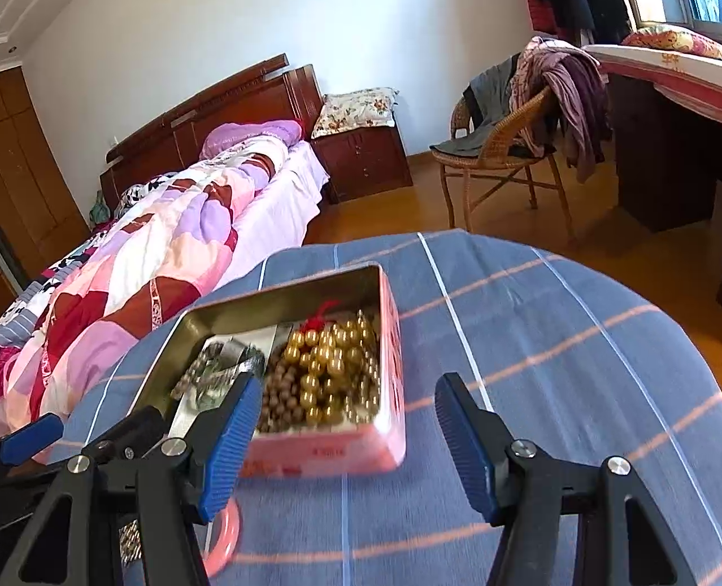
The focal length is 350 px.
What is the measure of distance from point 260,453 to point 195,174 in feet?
5.94

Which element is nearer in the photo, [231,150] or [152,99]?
[231,150]

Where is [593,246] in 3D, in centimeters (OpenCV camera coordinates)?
(90.8, -17.5, 112.5)

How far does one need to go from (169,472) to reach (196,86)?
274.4 cm

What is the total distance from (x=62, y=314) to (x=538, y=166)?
189.5 cm

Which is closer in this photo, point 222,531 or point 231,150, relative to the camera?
point 222,531

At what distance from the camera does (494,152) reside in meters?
0.96

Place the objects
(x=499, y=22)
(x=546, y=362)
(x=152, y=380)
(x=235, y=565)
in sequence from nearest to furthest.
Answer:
1. (x=235, y=565)
2. (x=546, y=362)
3. (x=152, y=380)
4. (x=499, y=22)

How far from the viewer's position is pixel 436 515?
14.9 centimetres

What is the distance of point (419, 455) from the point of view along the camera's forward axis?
181 mm

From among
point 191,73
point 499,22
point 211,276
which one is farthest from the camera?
point 191,73

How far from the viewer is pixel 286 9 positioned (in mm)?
1694

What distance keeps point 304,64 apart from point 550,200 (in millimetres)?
1741

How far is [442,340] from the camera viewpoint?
24.4 centimetres

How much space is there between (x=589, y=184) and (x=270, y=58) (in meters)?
2.12

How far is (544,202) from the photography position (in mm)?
1452

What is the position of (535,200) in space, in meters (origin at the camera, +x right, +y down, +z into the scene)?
(0.815, -0.426, 1.427)

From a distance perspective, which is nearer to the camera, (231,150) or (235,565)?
(235,565)

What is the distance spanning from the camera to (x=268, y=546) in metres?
0.15

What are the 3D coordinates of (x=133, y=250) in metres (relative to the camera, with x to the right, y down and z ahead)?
(-0.623, -0.116, 0.802)

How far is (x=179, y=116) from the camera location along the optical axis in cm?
204.0

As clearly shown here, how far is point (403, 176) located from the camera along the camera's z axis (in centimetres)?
202.7

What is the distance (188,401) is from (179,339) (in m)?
0.06
